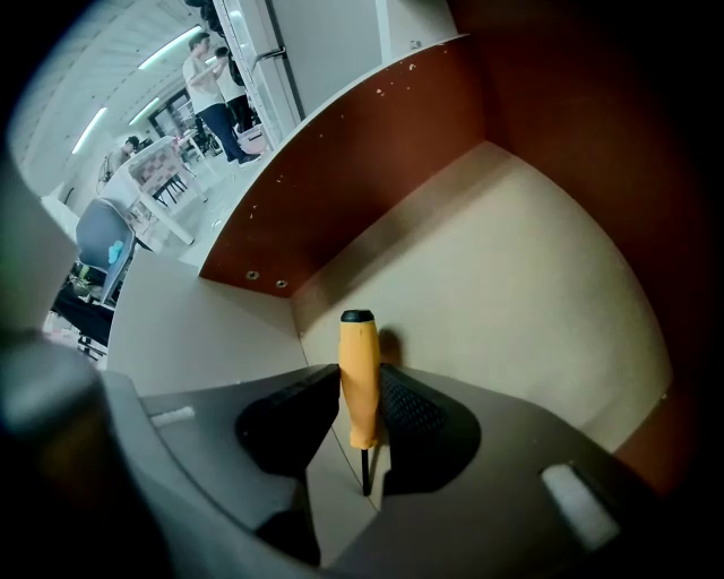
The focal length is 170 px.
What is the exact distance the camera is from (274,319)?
154 millimetres

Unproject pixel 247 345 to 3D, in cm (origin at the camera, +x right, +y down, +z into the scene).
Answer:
(-9.2, 5.0, 11.7)

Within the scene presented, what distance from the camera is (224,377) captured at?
8.9 cm

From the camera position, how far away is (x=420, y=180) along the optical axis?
0.427 feet

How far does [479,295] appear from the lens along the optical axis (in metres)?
0.101

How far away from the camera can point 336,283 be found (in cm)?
15.7

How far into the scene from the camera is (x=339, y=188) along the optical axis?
11.0 cm

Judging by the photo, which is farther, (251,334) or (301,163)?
(251,334)

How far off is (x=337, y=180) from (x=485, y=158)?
0.130 m

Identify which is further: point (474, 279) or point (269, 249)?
point (269, 249)

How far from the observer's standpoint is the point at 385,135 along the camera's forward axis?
8.9cm

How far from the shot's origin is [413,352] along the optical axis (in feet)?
0.374

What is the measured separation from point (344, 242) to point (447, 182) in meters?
0.105

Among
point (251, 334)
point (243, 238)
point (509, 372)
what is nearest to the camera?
point (509, 372)

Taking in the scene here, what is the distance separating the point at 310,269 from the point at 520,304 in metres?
0.174

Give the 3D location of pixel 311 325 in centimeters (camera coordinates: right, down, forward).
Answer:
(-5.0, 4.2, 16.2)

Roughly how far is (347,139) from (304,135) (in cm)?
2.6
